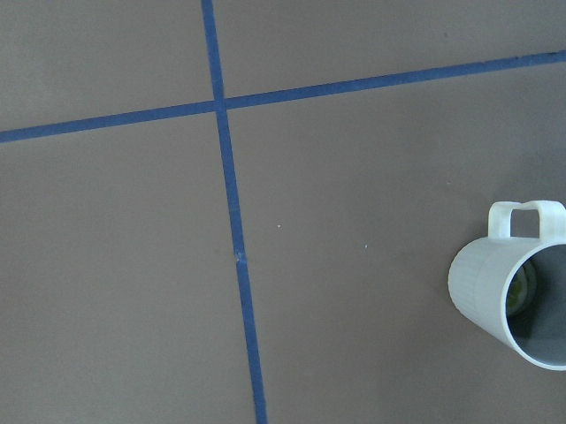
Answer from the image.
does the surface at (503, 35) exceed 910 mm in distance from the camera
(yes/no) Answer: no
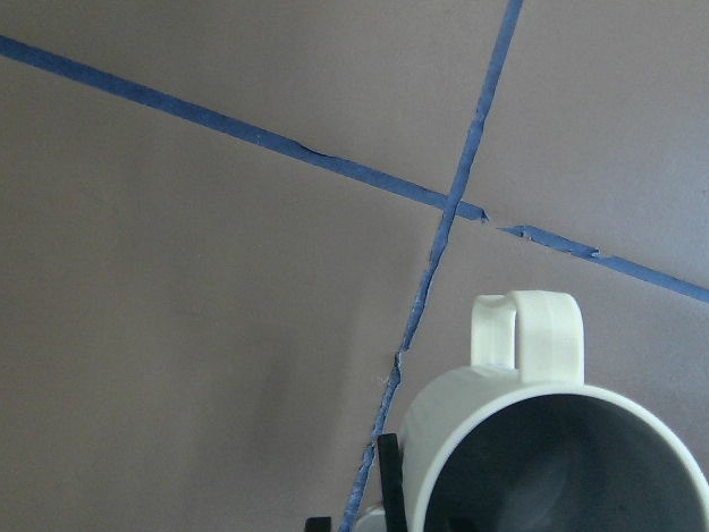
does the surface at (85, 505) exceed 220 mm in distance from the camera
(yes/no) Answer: yes
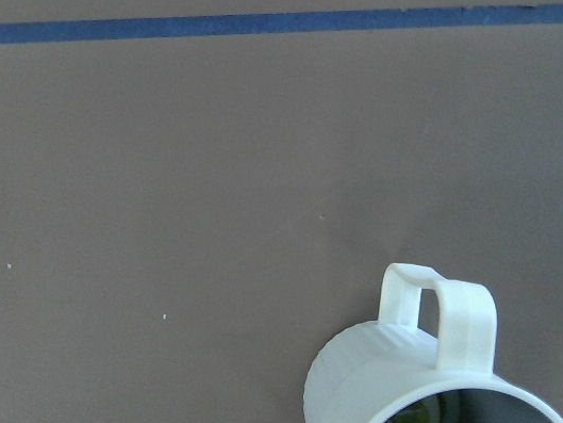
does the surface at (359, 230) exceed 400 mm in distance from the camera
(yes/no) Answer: no
